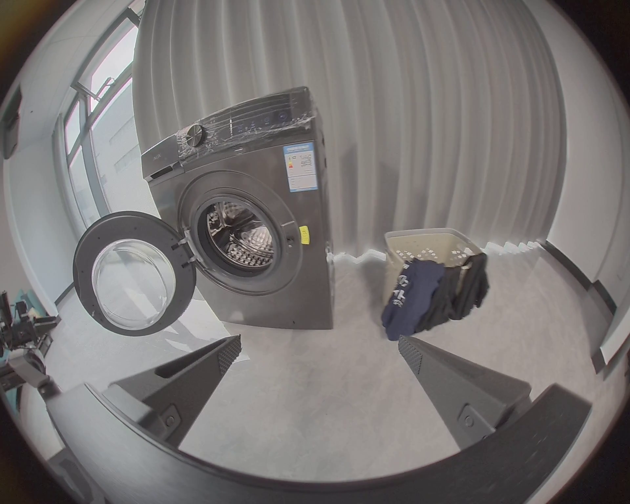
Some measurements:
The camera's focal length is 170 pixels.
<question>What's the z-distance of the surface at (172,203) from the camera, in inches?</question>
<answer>Looking through the camera, the surface at (172,203) is about 18.0 in away.</answer>
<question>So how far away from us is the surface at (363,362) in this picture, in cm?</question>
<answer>The surface at (363,362) is at a depth of 57.9 cm.</answer>
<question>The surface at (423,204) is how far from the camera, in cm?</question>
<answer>In camera coordinates, the surface at (423,204) has a depth of 89.5 cm.</answer>
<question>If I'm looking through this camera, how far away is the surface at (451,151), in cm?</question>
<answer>The surface at (451,151) lies at roughly 73.0 cm from the camera.</answer>
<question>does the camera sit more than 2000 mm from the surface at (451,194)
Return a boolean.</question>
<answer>False</answer>
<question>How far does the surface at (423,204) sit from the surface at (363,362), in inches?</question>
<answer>The real-world distance between the surface at (363,362) and the surface at (423,204) is approximately 35.5 in.</answer>
